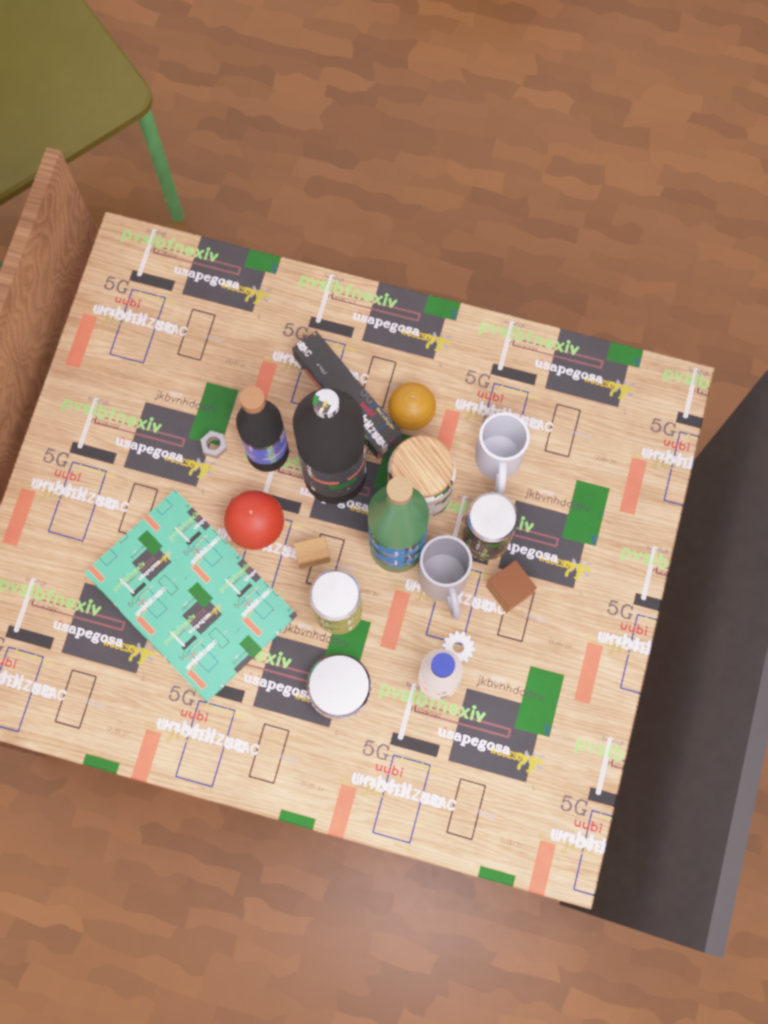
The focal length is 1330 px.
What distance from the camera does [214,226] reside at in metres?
2.84

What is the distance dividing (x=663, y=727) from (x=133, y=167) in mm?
1704

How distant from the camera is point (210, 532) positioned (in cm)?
182.3

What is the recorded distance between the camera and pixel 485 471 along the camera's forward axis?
183.5 centimetres

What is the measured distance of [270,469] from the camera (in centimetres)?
184.3

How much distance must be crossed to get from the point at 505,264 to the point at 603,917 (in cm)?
140.0

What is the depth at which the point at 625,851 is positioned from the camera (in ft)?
6.47

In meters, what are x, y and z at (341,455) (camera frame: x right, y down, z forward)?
(-0.052, -0.069, 1.624)

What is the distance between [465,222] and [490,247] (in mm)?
78

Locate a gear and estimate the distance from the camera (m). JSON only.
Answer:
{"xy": [461, 640], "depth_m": 1.784}

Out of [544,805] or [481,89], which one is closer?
[544,805]

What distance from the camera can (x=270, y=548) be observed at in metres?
1.83

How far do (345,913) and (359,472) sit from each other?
109.9cm

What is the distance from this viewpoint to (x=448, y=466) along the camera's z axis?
1723 mm

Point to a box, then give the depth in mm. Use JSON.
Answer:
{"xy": [343, 378], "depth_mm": 1845}

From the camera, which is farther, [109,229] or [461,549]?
[109,229]

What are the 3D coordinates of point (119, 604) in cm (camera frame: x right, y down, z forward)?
(-35.8, 12.5, 179.8)

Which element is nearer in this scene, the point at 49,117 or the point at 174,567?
the point at 174,567

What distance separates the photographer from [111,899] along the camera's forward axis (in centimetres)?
250.6
